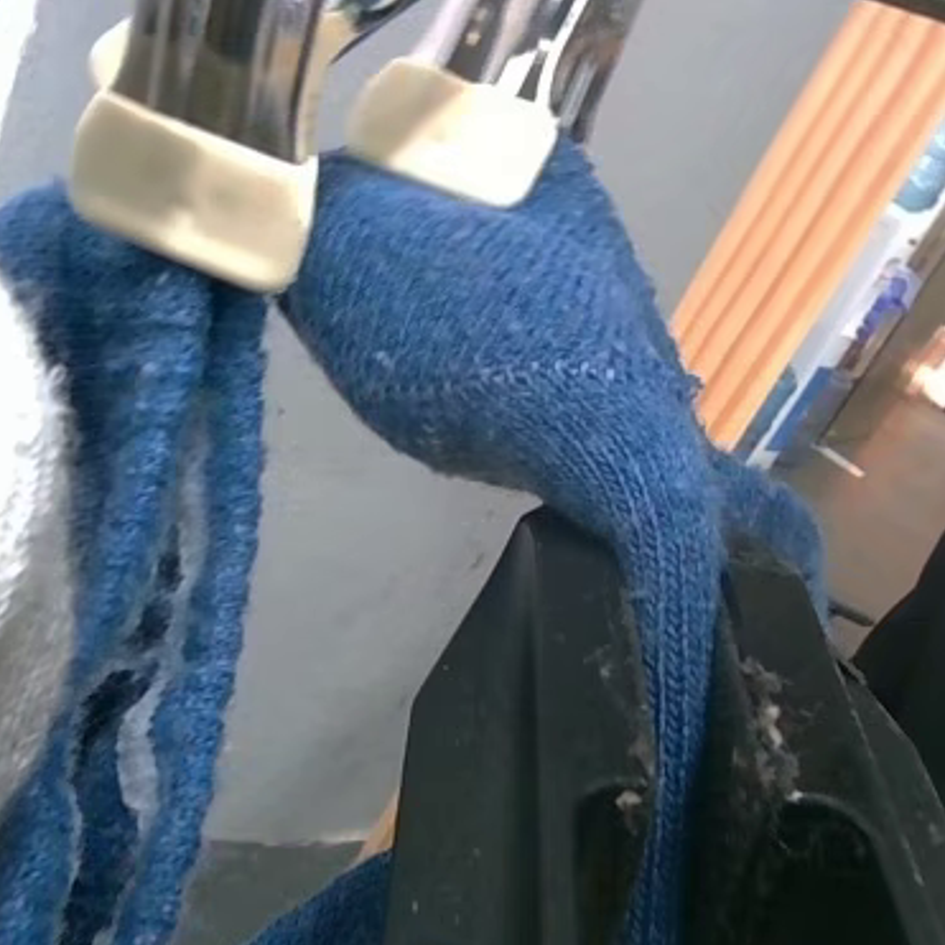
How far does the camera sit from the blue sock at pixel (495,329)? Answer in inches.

3.2 inches

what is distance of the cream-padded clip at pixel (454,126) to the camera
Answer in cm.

9.0 centimetres

